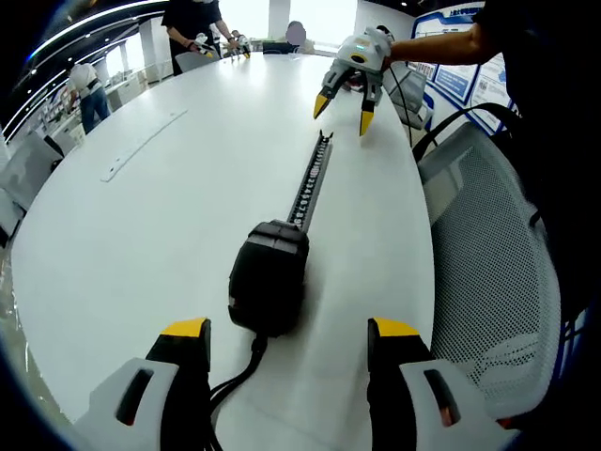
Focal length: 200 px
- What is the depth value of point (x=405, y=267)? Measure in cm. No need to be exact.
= 22
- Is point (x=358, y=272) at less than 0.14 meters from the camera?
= no
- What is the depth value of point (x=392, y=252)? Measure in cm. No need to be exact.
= 23
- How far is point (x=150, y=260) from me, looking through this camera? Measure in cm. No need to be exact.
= 19
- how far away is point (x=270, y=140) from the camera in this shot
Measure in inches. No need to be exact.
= 13
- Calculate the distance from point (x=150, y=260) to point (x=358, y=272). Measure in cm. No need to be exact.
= 25
